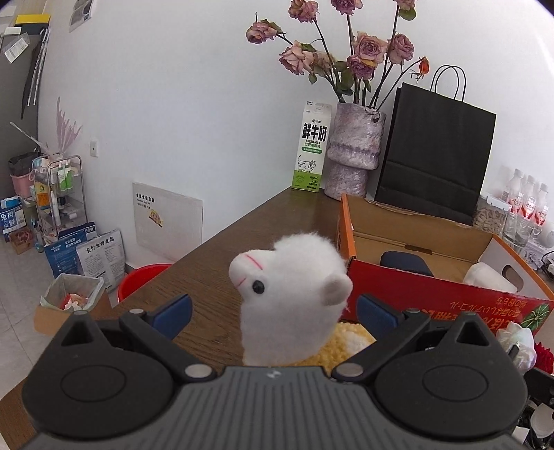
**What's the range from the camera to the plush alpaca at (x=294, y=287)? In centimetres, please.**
About 11.1 cm

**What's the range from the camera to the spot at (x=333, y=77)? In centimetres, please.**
About 54.2 cm

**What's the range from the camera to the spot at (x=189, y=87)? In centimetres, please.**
About 78.4 cm

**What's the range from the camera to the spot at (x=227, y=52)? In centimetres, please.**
About 69.0 cm

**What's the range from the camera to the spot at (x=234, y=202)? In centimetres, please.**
About 88.1 cm

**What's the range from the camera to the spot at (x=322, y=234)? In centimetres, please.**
About 43.6 cm

